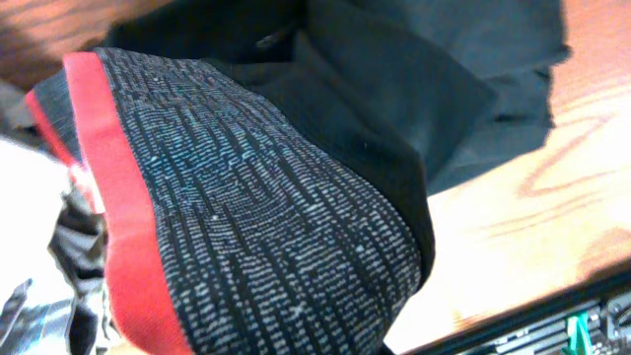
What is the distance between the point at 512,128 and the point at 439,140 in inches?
2.90

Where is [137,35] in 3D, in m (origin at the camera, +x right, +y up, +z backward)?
(-0.125, 0.098, -0.220)

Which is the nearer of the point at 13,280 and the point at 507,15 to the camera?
the point at 13,280

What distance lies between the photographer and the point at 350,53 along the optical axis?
23.6 centimetres

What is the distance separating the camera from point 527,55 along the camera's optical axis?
10.11 inches

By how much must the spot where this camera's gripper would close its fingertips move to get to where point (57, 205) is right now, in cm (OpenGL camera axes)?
(-15.3, 1.7, -9.2)

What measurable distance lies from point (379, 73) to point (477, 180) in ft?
0.485

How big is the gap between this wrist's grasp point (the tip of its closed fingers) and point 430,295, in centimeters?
29.9

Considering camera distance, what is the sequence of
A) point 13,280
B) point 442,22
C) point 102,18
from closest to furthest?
point 13,280
point 102,18
point 442,22

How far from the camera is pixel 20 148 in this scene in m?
0.170

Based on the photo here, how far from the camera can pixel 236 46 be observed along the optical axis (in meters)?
0.235

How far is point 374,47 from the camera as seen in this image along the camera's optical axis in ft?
0.778

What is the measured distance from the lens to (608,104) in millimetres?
294

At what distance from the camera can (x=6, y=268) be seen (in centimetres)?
17.4

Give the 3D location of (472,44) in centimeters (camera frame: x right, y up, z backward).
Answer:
(12.2, 10.5, -25.1)

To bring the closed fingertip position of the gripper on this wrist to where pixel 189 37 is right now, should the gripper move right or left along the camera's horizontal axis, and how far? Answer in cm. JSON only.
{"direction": "left", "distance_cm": 9.0}

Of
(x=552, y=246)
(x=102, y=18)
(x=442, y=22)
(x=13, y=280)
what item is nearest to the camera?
(x=13, y=280)

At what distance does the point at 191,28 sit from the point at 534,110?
29.0cm

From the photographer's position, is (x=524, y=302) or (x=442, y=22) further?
(x=524, y=302)

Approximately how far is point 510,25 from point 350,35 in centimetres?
13.0

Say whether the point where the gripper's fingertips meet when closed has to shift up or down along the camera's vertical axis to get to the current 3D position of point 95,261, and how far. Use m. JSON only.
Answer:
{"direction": "down", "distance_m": 0.033}

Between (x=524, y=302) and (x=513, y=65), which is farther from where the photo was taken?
(x=524, y=302)

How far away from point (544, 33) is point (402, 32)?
0.120m

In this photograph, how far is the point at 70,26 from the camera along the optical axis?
0.215m

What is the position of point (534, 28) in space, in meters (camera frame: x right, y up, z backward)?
(0.173, 0.119, -0.252)

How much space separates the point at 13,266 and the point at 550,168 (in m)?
0.423

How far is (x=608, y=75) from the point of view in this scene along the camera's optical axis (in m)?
0.283
